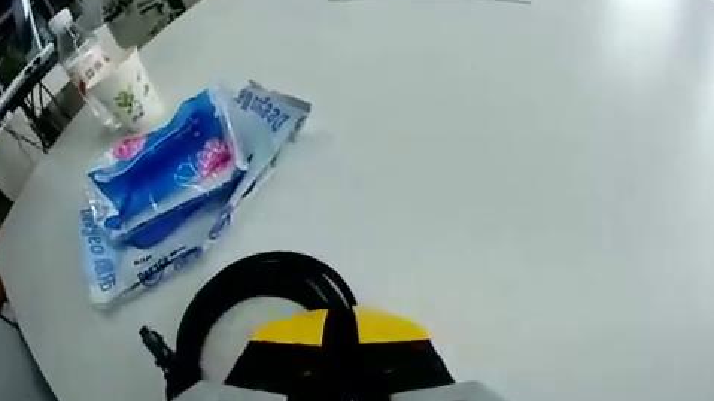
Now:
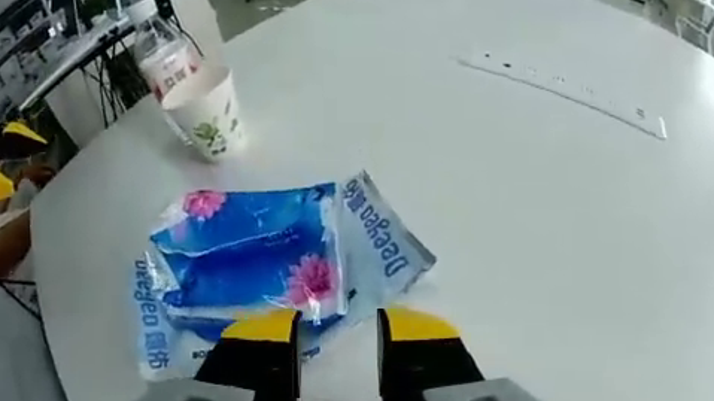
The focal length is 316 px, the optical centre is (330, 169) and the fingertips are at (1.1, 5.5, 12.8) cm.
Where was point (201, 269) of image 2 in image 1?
[133, 188]
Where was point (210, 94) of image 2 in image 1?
[122, 66]
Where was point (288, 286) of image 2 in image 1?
[197, 168]
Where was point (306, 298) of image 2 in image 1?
[212, 172]
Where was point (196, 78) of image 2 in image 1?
[110, 64]
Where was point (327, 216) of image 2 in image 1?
[216, 99]
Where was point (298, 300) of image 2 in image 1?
[206, 175]
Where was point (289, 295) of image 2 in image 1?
[199, 174]
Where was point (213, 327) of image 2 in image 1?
[147, 230]
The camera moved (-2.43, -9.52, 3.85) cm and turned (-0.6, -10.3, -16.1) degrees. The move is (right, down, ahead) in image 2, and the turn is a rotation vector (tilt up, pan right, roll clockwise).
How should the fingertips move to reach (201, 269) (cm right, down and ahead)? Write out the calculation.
Same point in image 1: (133, 188)
Lens distortion: too large to triangulate
Depth ≈ 19.3 cm
Right of the camera ≈ -8.7 cm
Down from the camera ≈ 6.8 cm
Offset = (right, down, depth) − fingertips = (-8.7, 6.8, 19.3) − (1.1, 5.5, 12.8) = (-9.8, 1.3, 6.5) cm
Between the fingers? no
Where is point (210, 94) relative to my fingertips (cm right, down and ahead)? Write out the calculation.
Same point in image 1: (122, 66)
Lens distortion: too large to triangulate
Depth ≈ 25.7 cm
Right of the camera ≈ -10.5 cm
Down from the camera ≈ -6.5 cm
Offset = (right, down, depth) − fingertips = (-10.5, -6.5, 25.7) − (1.1, 5.5, 12.8) = (-11.6, -12.0, 12.9) cm
Between the fingers? no
